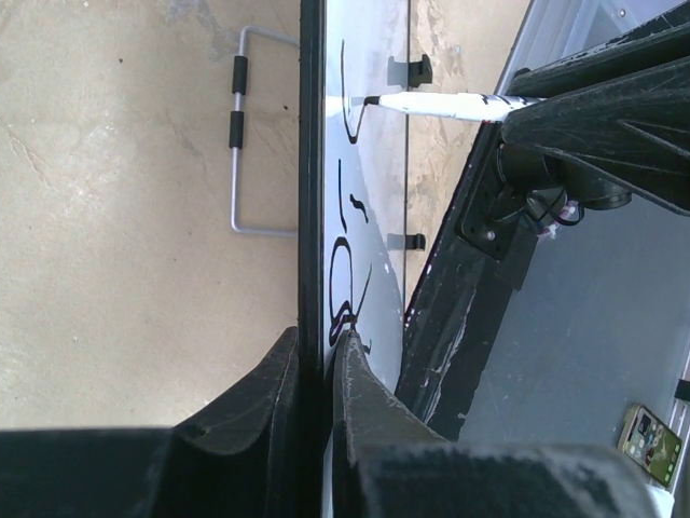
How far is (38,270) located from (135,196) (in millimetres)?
74

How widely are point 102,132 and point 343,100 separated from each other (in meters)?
0.233

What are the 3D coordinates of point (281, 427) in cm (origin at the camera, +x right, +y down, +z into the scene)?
(-1.1, 2.9, 7.9)

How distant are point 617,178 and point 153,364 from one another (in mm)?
295

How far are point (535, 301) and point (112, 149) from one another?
17.17 inches

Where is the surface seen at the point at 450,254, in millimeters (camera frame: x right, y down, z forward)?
(102, -5, 449)

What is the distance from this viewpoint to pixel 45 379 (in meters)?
0.288

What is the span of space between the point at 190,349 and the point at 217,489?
12.00 inches

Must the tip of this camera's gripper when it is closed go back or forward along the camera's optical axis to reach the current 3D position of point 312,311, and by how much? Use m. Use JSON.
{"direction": "back", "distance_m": 0.037}

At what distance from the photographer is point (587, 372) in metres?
0.564

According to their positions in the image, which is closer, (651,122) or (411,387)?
(651,122)

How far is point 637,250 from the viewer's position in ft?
2.010

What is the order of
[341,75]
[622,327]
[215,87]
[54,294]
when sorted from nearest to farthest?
[341,75], [54,294], [215,87], [622,327]

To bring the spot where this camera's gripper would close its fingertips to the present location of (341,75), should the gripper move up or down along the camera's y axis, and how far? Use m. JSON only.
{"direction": "up", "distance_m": 0.076}

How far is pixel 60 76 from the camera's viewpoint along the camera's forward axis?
0.943 ft

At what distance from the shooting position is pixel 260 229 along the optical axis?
355 mm

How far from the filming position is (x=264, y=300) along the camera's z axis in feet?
1.175

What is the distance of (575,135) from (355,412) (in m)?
0.134

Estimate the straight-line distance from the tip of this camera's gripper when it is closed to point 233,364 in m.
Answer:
0.220

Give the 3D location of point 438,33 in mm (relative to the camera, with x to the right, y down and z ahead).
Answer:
(89, -214, 440)

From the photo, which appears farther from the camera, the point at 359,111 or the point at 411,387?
the point at 411,387

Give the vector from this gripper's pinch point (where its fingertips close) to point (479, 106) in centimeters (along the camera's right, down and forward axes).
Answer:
(5.7, -8.2, 2.2)

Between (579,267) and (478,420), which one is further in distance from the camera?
(579,267)

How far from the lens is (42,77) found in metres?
0.283

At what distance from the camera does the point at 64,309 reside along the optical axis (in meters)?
0.292

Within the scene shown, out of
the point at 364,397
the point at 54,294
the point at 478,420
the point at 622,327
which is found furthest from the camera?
the point at 622,327

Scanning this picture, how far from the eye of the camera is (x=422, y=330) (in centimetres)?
43.4
